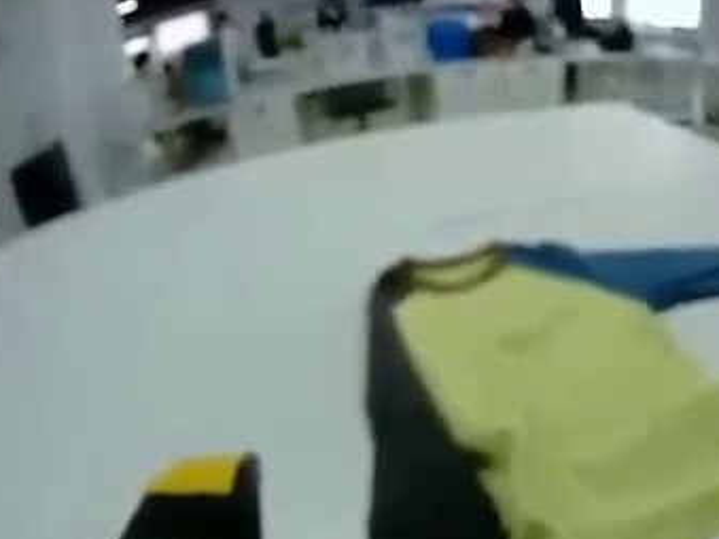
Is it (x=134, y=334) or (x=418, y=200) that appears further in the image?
(x=418, y=200)

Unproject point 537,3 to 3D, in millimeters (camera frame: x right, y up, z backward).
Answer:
(2705, 4571, -6266)

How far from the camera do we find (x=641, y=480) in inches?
10.15

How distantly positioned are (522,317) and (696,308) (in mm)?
202

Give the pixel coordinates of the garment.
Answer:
[541,431]

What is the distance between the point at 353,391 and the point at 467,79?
91.22 inches

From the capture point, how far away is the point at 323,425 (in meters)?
0.391

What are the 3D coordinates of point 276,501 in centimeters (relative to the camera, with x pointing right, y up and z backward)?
(-7.8, -18.4, -33.1)

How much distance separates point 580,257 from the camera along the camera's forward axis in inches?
20.14

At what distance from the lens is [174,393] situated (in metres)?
0.466

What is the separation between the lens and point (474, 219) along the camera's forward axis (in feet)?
2.173

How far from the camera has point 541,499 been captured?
0.251 metres

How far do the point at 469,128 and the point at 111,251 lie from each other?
0.902m

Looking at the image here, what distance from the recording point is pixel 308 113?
9.340 ft

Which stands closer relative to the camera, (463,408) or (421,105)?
(463,408)

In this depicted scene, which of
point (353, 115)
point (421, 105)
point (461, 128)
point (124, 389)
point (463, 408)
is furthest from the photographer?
point (353, 115)

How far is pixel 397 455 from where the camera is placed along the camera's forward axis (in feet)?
1.096

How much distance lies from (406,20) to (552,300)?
2359mm
